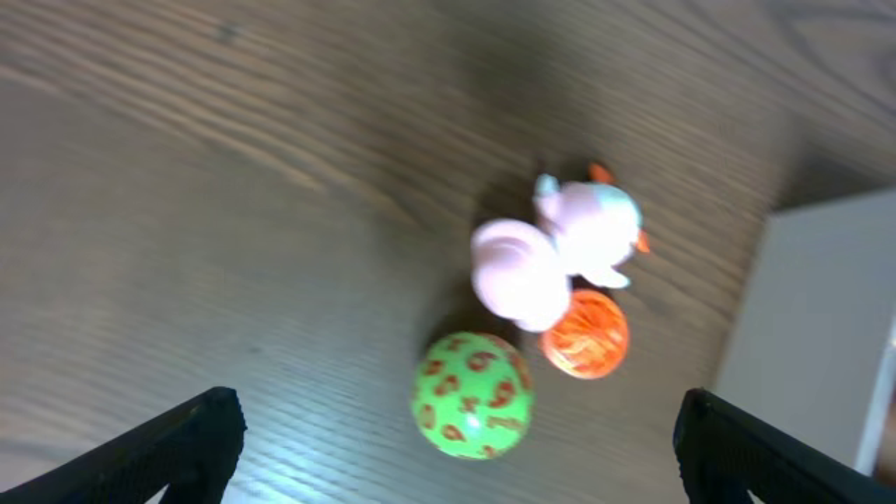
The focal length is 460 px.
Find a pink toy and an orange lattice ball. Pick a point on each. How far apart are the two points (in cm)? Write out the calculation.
Pink toy: pixel (521, 280), depth ≈ 24.4 cm
Orange lattice ball: pixel (585, 342), depth ≈ 26.9 cm
Offset across the image ≈ 5.7 cm
Depth offset = 26.9 - 24.4 = 2.5 cm
Total distance = √(offset across the image² + depth offset²) = √(5.7² + 2.5²) = 6.2 cm
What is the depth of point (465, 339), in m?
0.242
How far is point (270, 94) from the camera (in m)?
0.284
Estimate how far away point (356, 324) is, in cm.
27.9
